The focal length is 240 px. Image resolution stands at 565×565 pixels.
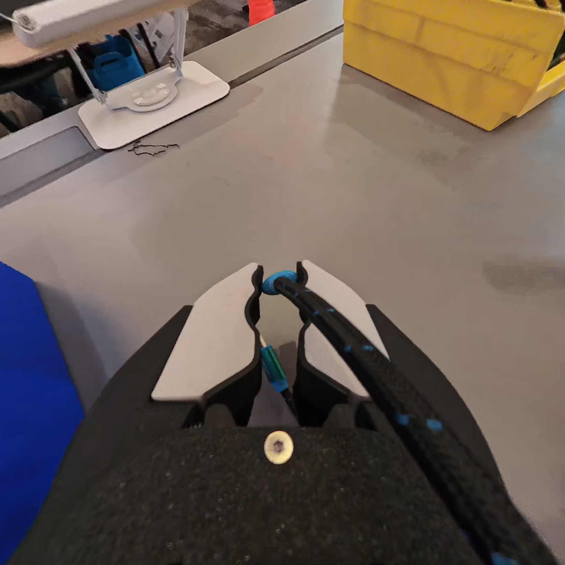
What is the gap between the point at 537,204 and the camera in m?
0.237

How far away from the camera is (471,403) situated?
0.168 meters

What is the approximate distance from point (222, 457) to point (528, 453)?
8.47 inches

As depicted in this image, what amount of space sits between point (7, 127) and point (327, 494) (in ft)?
8.924

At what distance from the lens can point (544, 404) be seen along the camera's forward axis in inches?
6.46

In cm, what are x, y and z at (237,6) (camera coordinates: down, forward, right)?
(-276.9, 238.2, -45.7)

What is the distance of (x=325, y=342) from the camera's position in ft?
0.256

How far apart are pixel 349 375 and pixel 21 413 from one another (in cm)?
19.3

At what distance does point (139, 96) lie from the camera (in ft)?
1.264

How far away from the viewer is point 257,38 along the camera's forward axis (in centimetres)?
47.0

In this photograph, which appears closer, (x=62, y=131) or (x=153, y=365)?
(x=153, y=365)

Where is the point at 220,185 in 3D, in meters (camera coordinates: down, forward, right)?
(-0.120, 0.293, -0.077)

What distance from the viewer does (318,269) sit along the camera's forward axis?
0.384 ft

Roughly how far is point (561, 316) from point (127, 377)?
292mm

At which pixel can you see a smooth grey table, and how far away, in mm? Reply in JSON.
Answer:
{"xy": [305, 183], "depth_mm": 281}

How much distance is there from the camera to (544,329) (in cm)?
18.5

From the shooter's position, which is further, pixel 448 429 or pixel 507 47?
pixel 507 47

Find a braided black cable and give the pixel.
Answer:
(351,336)

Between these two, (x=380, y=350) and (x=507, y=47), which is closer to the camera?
(x=380, y=350)

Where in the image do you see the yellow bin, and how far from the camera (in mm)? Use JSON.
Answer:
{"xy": [443, 61], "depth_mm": 281}
